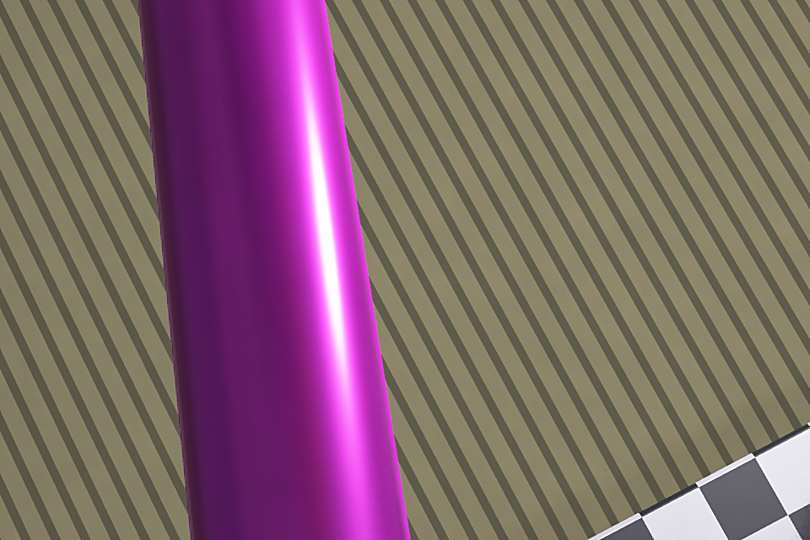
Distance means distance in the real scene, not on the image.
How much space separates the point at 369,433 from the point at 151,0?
0.451ft

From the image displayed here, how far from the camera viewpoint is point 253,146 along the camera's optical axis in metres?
0.450

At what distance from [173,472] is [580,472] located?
38.1cm

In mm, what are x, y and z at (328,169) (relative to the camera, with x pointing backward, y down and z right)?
(-457, -25, -19)

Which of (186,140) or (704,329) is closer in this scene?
(186,140)

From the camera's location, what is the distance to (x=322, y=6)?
496mm

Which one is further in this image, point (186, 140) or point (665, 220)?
point (665, 220)

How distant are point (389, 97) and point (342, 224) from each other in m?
1.387

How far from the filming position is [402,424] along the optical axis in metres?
1.747

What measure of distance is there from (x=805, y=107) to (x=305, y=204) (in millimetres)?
1449

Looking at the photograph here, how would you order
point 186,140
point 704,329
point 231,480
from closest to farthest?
point 231,480
point 186,140
point 704,329

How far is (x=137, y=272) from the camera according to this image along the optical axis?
178.6 centimetres

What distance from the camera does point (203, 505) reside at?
0.417 metres

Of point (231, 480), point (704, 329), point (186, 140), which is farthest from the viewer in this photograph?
point (704, 329)

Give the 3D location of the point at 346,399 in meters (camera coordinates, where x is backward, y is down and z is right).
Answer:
(-0.422, 0.029, -0.013)

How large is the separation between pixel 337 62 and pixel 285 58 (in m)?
1.382

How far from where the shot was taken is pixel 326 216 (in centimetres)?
44.8

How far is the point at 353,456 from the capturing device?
0.415 metres

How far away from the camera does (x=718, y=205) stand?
5.909 feet

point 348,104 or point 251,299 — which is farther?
point 348,104

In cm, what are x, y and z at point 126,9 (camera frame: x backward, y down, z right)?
(-185.4, -26.0, -27.8)

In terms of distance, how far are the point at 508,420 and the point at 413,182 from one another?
9.88 inches

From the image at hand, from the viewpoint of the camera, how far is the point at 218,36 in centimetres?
46.7
